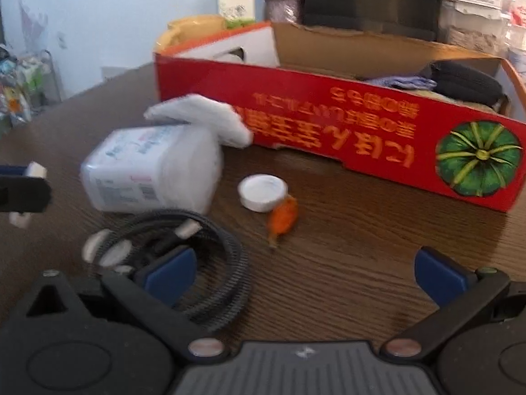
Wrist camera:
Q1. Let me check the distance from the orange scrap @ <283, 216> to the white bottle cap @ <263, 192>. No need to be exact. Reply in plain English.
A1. About 0.03 metres, straight-line.

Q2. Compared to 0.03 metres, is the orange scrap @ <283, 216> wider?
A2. no

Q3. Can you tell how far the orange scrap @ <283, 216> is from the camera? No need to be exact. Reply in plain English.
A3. 0.20 metres or so.

